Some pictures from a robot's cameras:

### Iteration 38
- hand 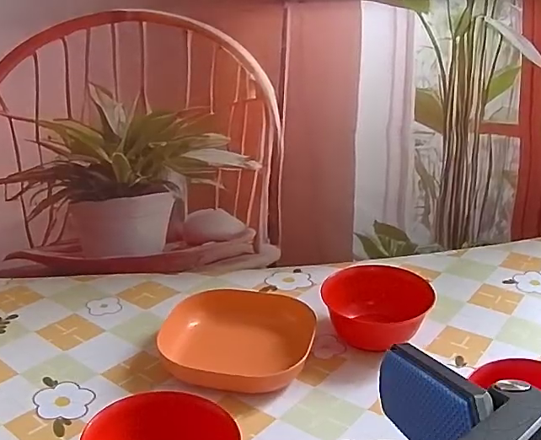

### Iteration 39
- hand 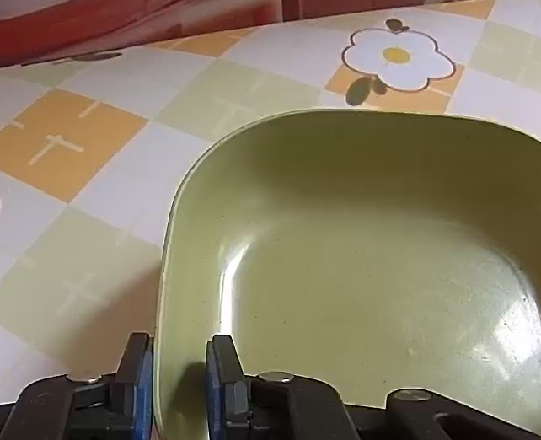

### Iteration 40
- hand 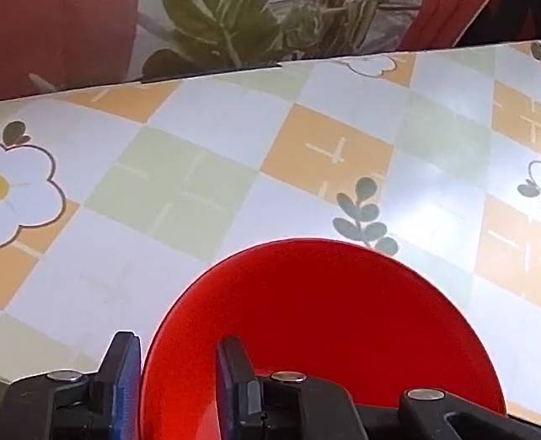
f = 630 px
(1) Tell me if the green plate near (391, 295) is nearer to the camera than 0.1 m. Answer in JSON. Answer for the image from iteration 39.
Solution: {"result": false}
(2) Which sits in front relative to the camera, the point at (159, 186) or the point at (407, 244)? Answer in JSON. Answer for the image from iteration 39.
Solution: {"result": "point at (407, 244)"}
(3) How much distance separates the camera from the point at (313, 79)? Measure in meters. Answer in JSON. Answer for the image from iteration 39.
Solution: {"result_m": 0.293}
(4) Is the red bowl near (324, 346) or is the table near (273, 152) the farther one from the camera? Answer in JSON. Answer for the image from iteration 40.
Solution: {"result": "table"}
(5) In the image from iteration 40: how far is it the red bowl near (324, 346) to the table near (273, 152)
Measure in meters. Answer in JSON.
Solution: {"result_m": 0.114}
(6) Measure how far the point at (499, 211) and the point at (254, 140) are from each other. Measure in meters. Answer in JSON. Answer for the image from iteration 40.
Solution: {"result_m": 0.135}
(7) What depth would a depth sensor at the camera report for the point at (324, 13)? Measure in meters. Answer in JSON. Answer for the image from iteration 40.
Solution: {"result_m": 0.501}
